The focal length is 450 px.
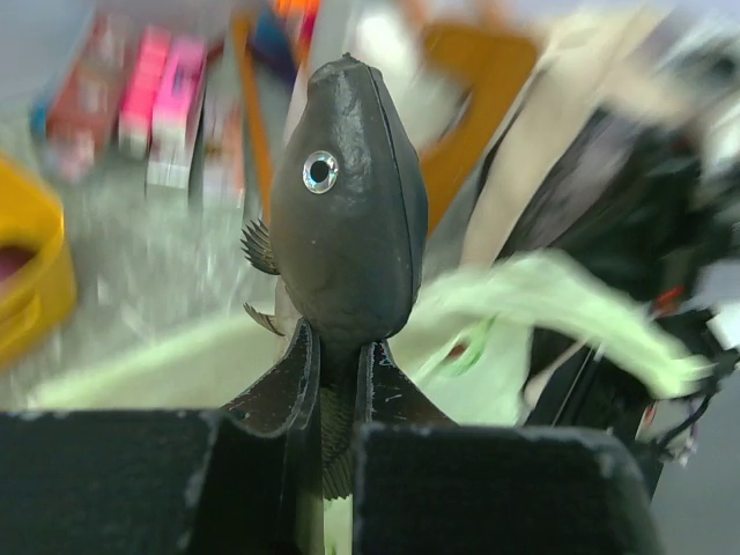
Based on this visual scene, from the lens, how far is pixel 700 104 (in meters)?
0.232

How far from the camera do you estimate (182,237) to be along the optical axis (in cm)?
52.4

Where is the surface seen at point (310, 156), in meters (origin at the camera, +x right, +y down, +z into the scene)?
(-0.014, -0.029, 0.107)

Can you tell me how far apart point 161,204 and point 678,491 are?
694mm

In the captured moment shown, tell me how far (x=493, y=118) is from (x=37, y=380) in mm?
473

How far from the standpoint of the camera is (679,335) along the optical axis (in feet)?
1.516

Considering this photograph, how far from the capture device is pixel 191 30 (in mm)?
694

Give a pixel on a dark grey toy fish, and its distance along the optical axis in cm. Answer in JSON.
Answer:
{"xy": [348, 208], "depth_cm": 10.5}

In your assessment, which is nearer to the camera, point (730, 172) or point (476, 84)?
point (730, 172)

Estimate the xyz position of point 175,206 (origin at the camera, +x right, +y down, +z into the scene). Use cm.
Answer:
(-23.4, -9.0, 54.5)

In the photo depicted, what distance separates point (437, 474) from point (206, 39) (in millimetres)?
814

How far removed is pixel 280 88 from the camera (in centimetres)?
71.2

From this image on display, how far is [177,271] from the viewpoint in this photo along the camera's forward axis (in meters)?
0.498

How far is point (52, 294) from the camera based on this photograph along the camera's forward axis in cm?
37.4

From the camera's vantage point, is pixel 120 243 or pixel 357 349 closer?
pixel 357 349

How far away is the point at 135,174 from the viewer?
555 millimetres

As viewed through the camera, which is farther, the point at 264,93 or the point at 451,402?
the point at 264,93

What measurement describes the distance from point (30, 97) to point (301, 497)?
0.717 m
